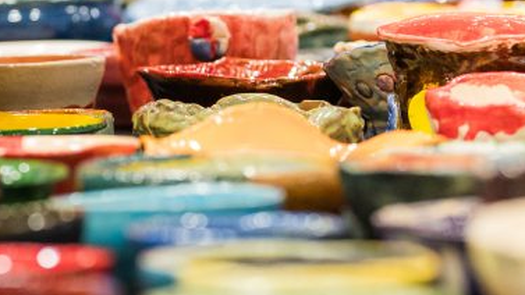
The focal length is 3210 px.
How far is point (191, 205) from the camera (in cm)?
164.9
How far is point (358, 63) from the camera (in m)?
2.009
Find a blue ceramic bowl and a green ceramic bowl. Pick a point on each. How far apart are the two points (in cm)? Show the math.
Blue ceramic bowl: at (165, 203), depth ≈ 164.6 cm
Green ceramic bowl: at (10, 174), depth ≈ 169.7 cm
Offset in the image plane ≈ 8.5 cm
Depth offset = 169.7 - 164.6 = 5.1 cm
Total distance = √(offset in the image plane² + depth offset²) = √(8.5² + 5.1²) = 9.9 cm
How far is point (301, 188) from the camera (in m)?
1.724
